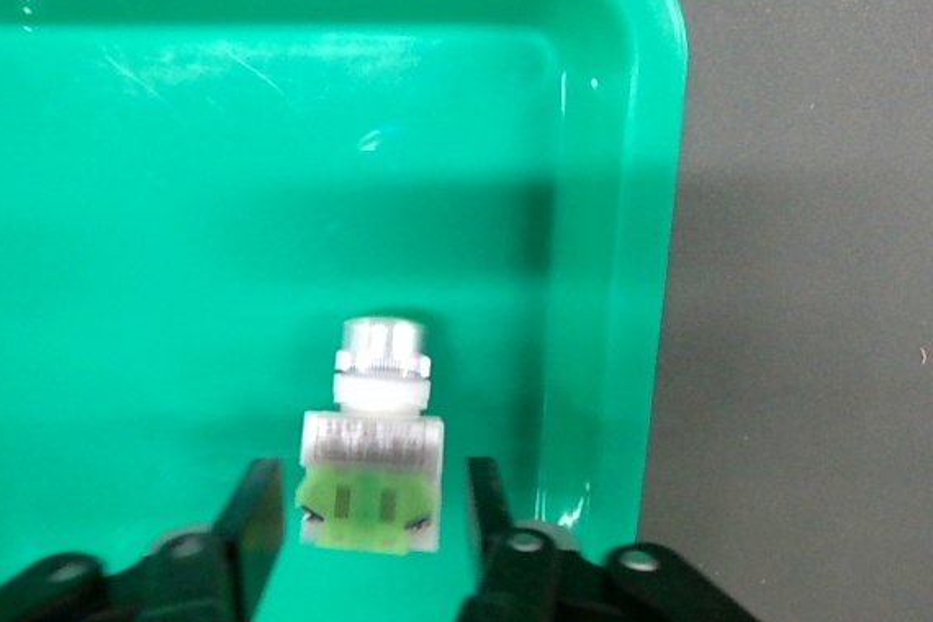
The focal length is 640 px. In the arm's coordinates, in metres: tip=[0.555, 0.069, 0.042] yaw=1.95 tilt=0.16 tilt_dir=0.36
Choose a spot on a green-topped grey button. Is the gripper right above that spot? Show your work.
Green-topped grey button: pixel (370, 454)
Where the gripper would land: (377, 491)
Offset right in the picture: about -0.002 m
Offset up in the picture: about 0.009 m
Picture right, in the arm's axes = (cos(yaw), sin(yaw)) = (cos(1.95), sin(1.95)) = (-0.370, 0.929)
Picture up, in the arm's axes = (-sin(yaw), cos(yaw)) = (-0.929, -0.370)
Move = offset right * picture right + offset up * picture up = -0.002 * (-0.370, 0.929) + 0.009 * (-0.929, -0.370) = (-0.008, -0.005) m
Goal = tip + move = (0.555, 0.069) + (-0.008, -0.005) = (0.547, 0.064) m
Length of the move = sqrt((-0.008)^2 + (-0.005)^2) = 0.009 m
Lined up (within 0.02 m)? 0.009 < 0.02, so yes
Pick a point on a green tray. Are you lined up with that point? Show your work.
Green tray: pixel (604, 95)
Where the gripper would land: (377, 491)
Offset right in the picture: about 0.060 m
Offset up in the picture: about 0.105 m
Picture right, in the arm's axes = (cos(yaw), sin(yaw)) = (cos(1.95), sin(1.95)) = (-0.370, 0.929)
Picture up, in the arm's axes = (-sin(yaw), cos(yaw)) = (-0.929, -0.370)
Move = offset right * picture right + offset up * picture up = 0.060 * (-0.370, 0.929) + 0.105 * (-0.929, -0.370) = (-0.120, 0.017) m
Goal = tip + move = (0.555, 0.069) + (-0.120, 0.017) = (0.435, 0.086) m
Length of the move = sqrt((-0.120)^2 + 0.017^2) = 0.121 m
Lined up (within 0.02 m)? 0.121 >= 0.02, so no
